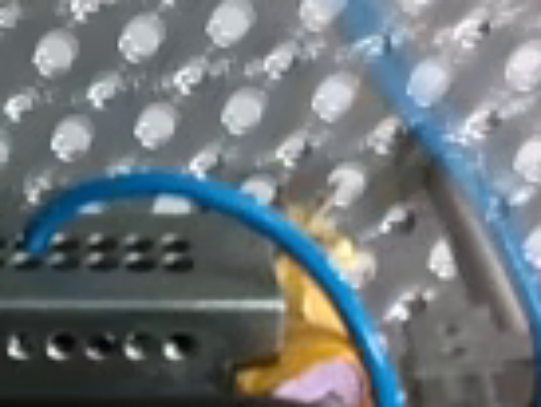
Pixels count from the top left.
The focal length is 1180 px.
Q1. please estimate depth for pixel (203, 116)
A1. In camera coordinates, pixel (203, 116) has a depth of 10.6 in.

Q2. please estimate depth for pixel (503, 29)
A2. In camera coordinates, pixel (503, 29) has a depth of 10.3 in.

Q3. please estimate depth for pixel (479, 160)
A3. In camera coordinates, pixel (479, 160) has a depth of 10.7 in.

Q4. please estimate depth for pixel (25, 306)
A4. In camera coordinates, pixel (25, 306) has a depth of 4.9 in.

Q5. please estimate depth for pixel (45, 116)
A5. In camera coordinates, pixel (45, 116) has a depth of 10.6 in.

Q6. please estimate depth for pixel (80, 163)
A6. In camera coordinates, pixel (80, 163) has a depth of 10.7 in.

